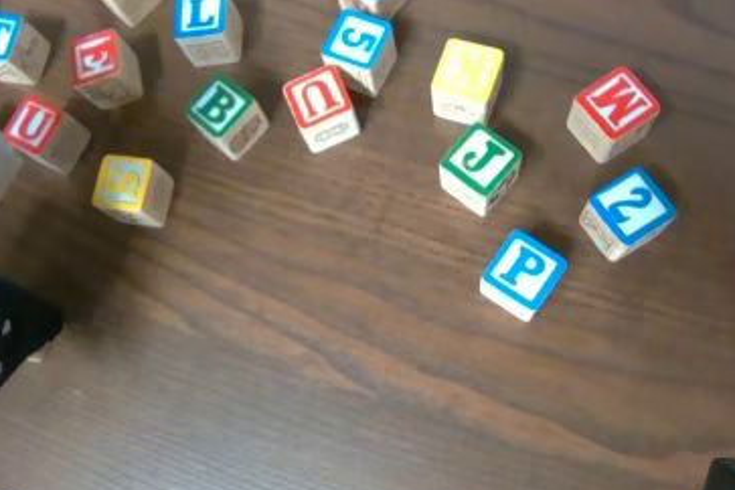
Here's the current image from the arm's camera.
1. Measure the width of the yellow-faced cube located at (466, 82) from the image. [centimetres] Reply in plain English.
The real-world width of the yellow-faced cube located at (466, 82) is close to 3.2 centimetres.
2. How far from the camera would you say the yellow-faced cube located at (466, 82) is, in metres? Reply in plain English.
The yellow-faced cube located at (466, 82) sits 0.333 metres from the camera.
